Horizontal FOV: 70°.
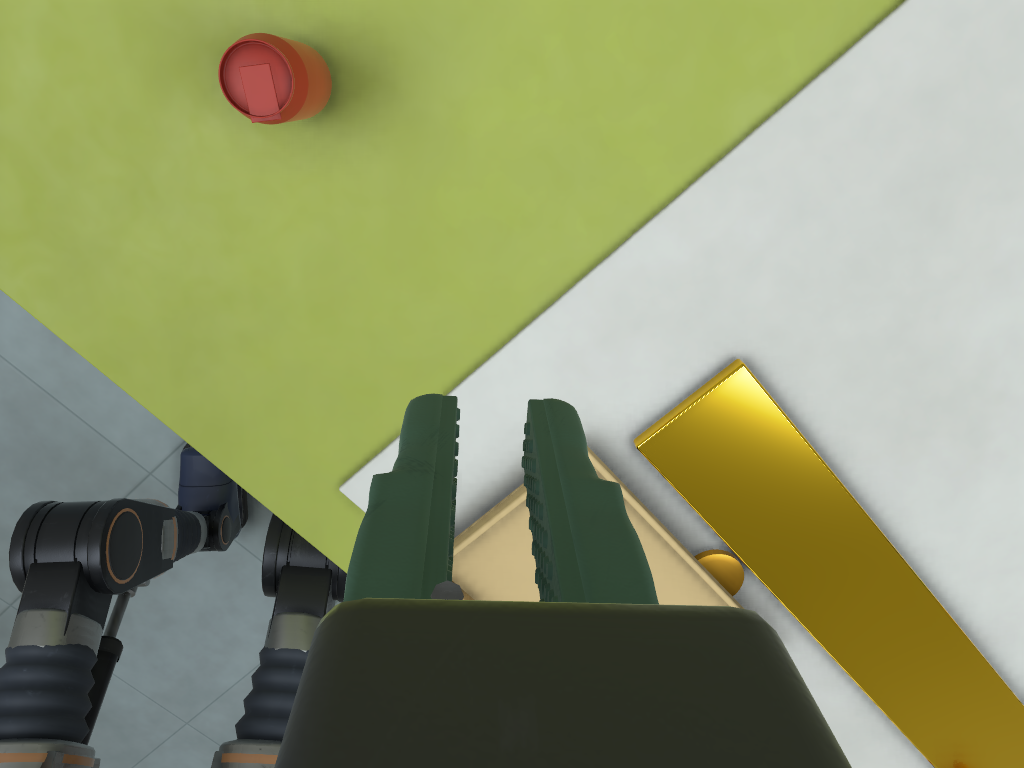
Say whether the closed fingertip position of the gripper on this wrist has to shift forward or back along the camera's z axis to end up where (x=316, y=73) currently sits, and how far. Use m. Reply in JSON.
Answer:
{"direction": "forward", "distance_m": 0.196}

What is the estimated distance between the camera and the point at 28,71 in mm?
404

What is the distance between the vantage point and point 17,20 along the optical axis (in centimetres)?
39.4

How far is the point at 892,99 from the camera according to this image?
42.7 cm

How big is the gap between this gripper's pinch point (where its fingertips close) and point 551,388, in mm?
318

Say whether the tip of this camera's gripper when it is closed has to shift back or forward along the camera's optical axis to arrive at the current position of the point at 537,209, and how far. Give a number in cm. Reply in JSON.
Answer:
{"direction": "forward", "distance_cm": 27.7}

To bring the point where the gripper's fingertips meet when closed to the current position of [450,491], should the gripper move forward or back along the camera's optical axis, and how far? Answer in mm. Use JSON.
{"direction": "back", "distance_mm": 43}

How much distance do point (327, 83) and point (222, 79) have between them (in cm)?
7.2

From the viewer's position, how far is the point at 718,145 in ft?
1.43

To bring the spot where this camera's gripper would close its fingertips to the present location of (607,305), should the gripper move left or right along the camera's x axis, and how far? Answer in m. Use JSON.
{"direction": "right", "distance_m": 0.066}

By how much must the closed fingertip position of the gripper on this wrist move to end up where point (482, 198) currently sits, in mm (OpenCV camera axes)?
(-13, -123, 273)

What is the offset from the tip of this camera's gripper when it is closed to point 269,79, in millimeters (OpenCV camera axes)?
(-105, -149, 163)

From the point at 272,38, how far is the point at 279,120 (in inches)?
1.39

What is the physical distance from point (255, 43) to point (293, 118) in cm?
3.8

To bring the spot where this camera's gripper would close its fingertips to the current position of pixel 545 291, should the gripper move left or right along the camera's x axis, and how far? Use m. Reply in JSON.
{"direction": "right", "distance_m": 0.026}

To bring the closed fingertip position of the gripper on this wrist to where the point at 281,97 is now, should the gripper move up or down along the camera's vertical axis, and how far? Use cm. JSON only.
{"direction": "up", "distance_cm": 14.2}

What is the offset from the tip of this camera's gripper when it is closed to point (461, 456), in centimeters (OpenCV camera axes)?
(-3.0, 3.9, 33.2)

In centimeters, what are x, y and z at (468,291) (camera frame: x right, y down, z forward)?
(-2.8, -5.9, 46.3)

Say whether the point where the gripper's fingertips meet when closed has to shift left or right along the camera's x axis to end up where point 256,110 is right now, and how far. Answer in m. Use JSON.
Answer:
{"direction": "left", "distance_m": 0.113}

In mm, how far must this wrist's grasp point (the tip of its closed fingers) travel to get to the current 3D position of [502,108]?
306
